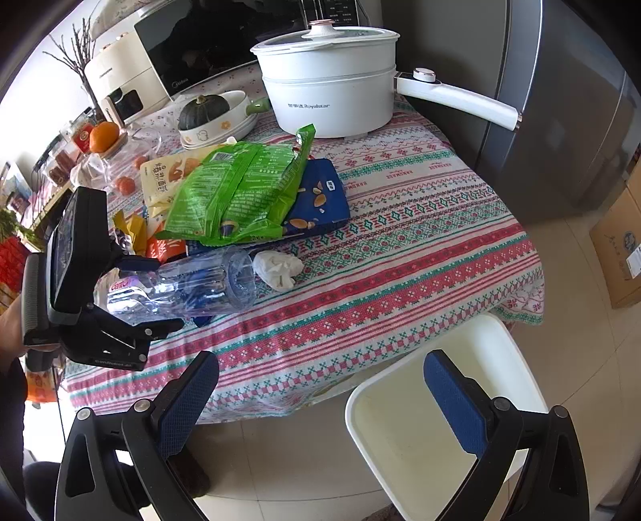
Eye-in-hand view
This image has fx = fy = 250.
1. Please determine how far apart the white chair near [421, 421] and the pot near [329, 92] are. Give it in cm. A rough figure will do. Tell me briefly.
About 47 cm, straight-line.
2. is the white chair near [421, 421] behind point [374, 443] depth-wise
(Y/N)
Y
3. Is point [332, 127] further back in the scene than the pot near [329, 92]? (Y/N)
Y
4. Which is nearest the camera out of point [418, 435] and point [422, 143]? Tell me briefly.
Point [418, 435] is closer to the camera.
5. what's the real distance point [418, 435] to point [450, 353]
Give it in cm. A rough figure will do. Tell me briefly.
13 cm
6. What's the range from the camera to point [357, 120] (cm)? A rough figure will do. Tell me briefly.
Roughly 32 cm from the viewpoint.
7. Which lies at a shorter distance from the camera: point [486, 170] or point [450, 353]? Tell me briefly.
Point [450, 353] is nearer.
